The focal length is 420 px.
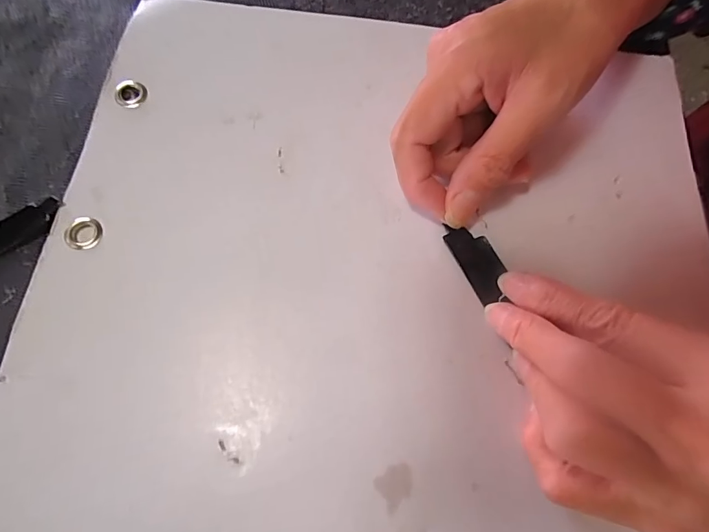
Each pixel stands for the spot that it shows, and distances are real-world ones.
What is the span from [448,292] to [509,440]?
0.07 m

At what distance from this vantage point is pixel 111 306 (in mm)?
188

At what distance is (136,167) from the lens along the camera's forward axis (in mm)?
209

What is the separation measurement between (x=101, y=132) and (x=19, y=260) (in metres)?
0.07

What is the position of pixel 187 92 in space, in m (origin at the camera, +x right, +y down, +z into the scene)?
(-0.088, -0.092, 0.225)

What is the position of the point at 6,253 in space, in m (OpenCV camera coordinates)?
(-0.159, -0.006, 0.197)

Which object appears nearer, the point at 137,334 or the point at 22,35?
the point at 137,334

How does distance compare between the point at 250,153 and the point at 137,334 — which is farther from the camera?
the point at 250,153

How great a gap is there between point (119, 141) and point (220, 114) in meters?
0.05

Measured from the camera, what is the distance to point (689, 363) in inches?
5.04

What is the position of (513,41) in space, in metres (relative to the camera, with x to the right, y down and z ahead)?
(0.061, -0.086, 0.158)

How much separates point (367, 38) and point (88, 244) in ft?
0.60

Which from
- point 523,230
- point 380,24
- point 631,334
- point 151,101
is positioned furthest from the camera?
point 380,24

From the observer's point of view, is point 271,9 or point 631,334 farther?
point 271,9

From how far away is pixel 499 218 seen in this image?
0.20 metres

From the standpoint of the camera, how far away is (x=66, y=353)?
180mm

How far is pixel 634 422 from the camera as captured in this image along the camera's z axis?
0.12 m

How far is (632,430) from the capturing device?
12.4 cm

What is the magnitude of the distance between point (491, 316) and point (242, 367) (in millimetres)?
110

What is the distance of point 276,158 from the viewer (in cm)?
21.4

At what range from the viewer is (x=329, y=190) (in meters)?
0.20

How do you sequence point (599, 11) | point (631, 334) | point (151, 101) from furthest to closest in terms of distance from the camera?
point (151, 101), point (599, 11), point (631, 334)

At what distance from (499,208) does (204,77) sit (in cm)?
17.1
